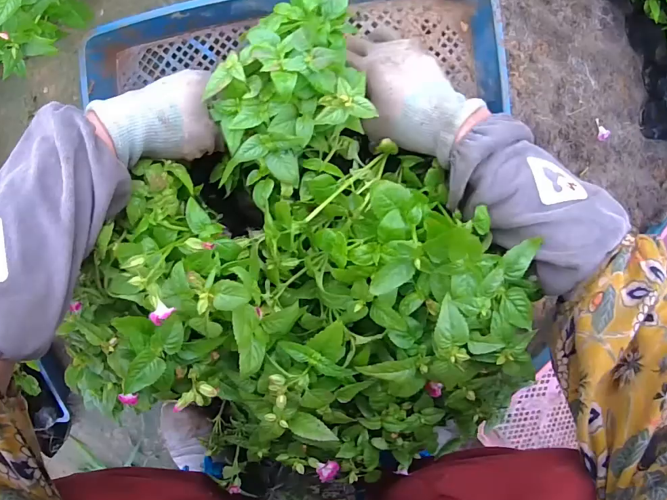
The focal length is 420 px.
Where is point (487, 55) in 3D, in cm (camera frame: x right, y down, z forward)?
(15.1, -18.5, 35.3)

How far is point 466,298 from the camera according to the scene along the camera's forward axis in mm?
252

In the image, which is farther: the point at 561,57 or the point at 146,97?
the point at 561,57

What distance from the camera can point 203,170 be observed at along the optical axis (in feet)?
1.099

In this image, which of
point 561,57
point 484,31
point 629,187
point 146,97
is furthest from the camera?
point 629,187

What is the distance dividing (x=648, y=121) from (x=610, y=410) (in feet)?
1.410

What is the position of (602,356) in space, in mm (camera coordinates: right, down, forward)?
(161, 70, 209)

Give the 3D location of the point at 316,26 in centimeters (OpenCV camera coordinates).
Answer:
(-1.1, -15.4, 25.8)

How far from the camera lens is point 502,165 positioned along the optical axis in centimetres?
27.1

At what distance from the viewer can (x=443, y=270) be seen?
25.1cm

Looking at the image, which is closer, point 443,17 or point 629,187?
point 443,17

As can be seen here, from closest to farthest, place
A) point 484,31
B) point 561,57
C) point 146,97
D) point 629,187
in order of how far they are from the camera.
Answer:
1. point 146,97
2. point 484,31
3. point 561,57
4. point 629,187

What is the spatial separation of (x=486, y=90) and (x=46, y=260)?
0.399 metres

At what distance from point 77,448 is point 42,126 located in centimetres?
57.7

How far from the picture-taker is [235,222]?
1.227 ft

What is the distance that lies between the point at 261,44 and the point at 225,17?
0.140 m

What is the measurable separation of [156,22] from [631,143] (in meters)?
0.609

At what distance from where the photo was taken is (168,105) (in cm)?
25.7

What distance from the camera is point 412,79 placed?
0.293m

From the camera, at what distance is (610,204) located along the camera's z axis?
249mm

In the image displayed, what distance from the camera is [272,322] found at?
10.73 inches

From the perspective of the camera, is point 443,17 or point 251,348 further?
point 443,17

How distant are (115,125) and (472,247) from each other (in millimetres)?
234
